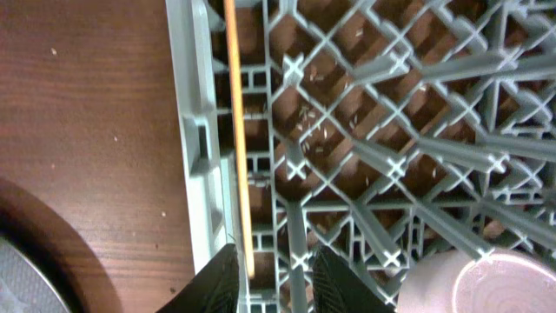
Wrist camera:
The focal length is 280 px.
my fingertips and the small white bowl at (495, 278): how far apart, in cm?
Answer: Right now, the small white bowl at (495, 278) is 17.4 centimetres from the gripper tips.
sideways and vertical correction to aim the gripper at the dishwasher rack at (195, 130), in cm?
Answer: Pointing the fingers straight at the dishwasher rack at (195, 130) calls for a shift of 4.3 centimetres to the left and 2.0 centimetres up.
How much more forward travel do the fingers need to be level with the dishwasher rack at (195, 130), in cm?
Answer: The forward distance from the fingertips along the gripper's pointing direction to the dishwasher rack at (195, 130) is 7.2 centimetres.
